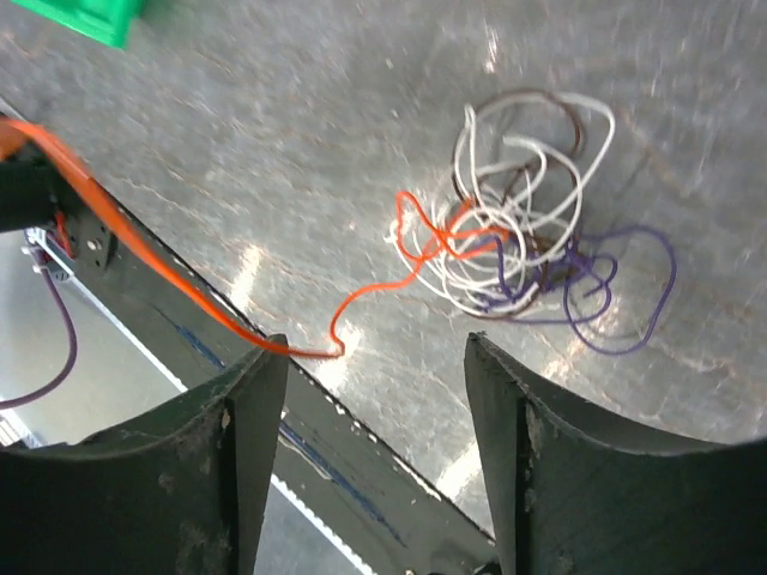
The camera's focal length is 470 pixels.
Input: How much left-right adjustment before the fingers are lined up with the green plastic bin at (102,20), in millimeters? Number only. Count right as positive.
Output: -176
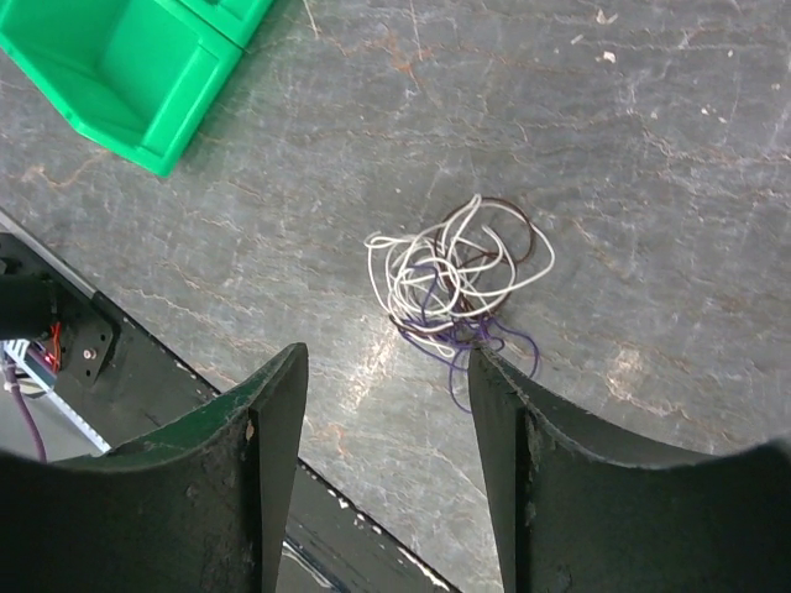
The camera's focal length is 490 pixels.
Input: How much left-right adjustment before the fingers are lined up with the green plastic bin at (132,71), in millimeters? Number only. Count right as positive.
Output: -231
